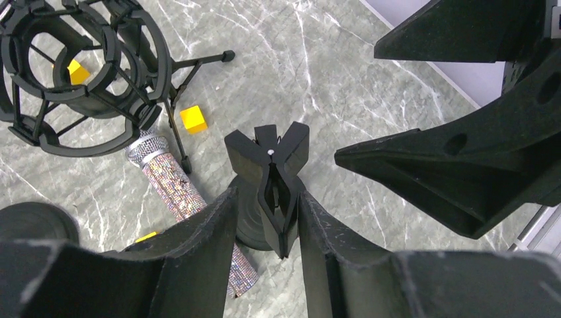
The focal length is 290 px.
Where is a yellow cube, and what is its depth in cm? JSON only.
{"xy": [192, 115], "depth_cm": 36.3}
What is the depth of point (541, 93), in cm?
7.2
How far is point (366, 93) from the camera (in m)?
0.416
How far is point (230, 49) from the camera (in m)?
0.415
